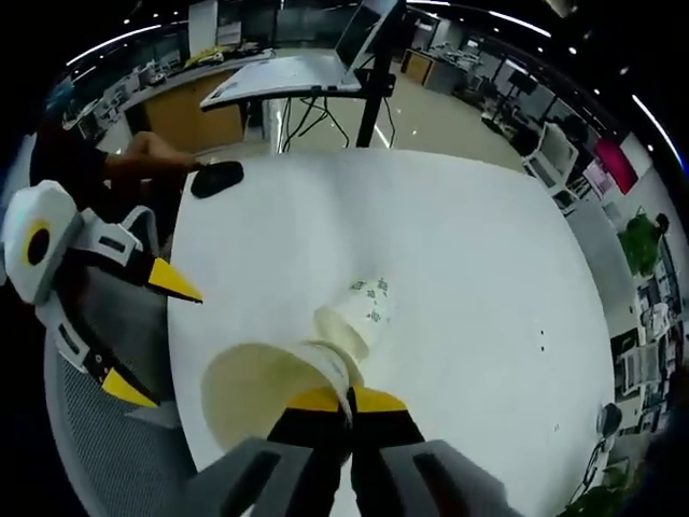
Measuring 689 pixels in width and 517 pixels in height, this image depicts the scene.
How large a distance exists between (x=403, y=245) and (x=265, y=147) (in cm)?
156.3

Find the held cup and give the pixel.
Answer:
(255, 401)

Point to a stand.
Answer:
(284, 70)

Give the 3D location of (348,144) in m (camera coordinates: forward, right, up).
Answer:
(1.526, 0.022, 1.017)

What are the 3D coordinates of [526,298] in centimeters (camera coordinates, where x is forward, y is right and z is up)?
(34.3, 36.1, -4.3)

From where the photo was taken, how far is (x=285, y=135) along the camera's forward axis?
1.488 m

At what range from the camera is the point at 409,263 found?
0.324m

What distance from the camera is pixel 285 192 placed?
345mm

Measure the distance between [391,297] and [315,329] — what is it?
0.315 ft

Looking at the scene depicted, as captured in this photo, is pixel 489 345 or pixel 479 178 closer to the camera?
pixel 489 345

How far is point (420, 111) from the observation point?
7.035ft

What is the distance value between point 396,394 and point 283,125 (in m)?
2.023

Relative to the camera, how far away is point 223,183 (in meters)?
0.323

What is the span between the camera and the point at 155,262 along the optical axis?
0.121 metres

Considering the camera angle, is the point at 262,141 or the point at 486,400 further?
the point at 262,141

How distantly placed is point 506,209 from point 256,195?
563 mm

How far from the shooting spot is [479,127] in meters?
2.414

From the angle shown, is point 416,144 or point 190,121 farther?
point 416,144

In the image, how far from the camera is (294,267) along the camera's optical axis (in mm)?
293
